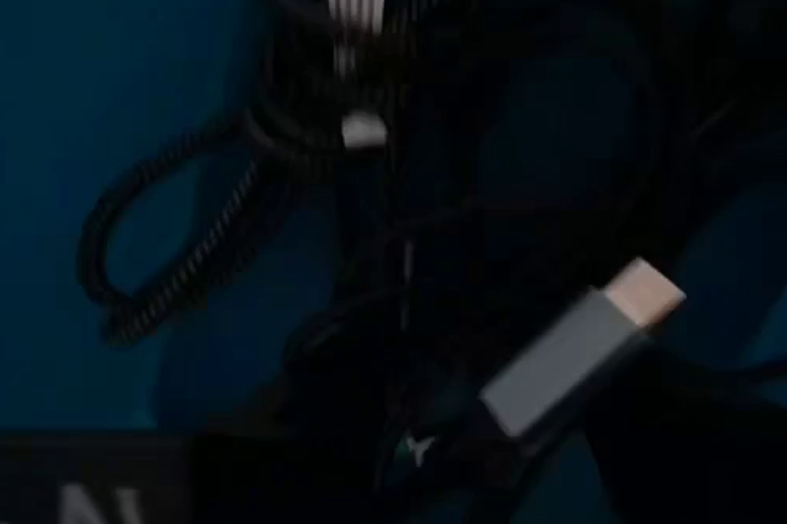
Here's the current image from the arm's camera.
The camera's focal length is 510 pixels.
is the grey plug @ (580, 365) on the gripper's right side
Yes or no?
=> Yes
